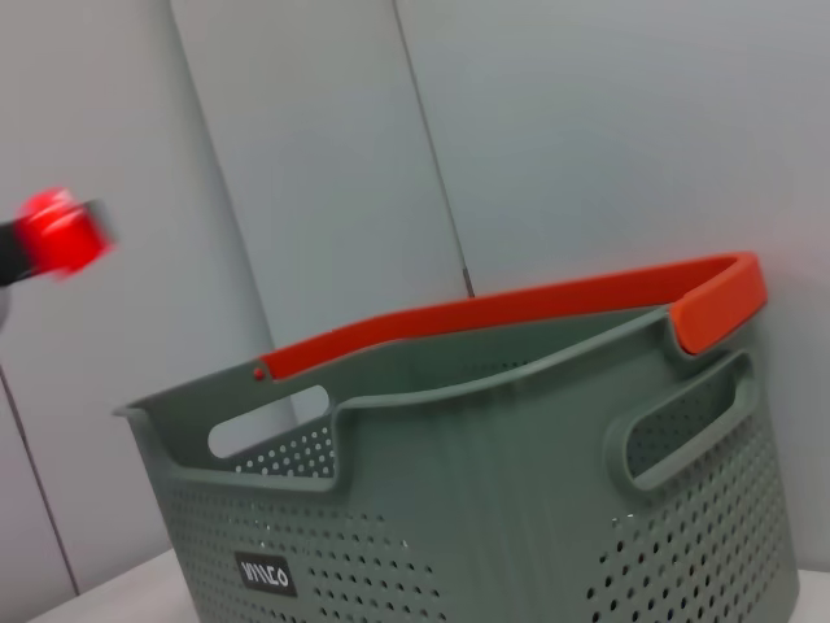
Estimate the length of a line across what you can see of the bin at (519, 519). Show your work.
Physical span ≈ 36.0 cm
Edge pixels: (161, 509), (773, 437)
Span in the image = √((773 - 161)² + (509 - 437)²) = 616 px
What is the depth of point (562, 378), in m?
0.294
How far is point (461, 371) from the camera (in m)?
0.617
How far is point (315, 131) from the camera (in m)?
0.709
